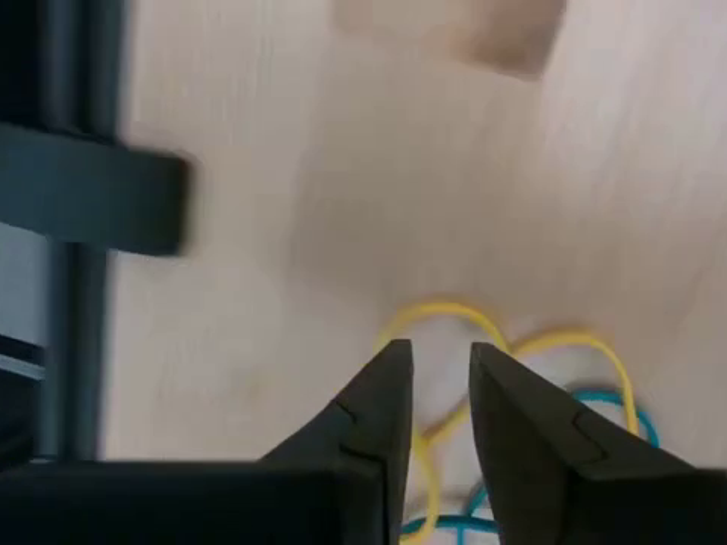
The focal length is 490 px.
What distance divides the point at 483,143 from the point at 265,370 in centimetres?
7.7

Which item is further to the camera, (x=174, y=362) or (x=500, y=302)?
(x=174, y=362)

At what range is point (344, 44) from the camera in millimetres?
102

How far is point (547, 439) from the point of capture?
64 millimetres

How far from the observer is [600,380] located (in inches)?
4.41

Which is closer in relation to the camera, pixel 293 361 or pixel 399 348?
pixel 399 348

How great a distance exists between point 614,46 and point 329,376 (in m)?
0.10

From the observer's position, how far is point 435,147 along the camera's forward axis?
0.10 m

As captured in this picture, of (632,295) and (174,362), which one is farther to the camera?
(174,362)

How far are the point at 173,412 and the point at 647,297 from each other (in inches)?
4.86

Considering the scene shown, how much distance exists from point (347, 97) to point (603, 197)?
59mm

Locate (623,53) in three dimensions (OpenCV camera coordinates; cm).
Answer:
(5.1, -4.3, 9.3)

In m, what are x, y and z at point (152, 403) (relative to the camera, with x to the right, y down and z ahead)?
(-0.057, 0.036, 0.137)

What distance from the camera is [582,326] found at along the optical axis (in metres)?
0.11

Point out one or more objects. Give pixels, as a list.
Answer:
- yellow band [441,327]

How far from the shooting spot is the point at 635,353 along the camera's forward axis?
109 mm

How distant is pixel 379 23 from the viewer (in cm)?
10.0

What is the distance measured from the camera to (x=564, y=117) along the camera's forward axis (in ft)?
0.32
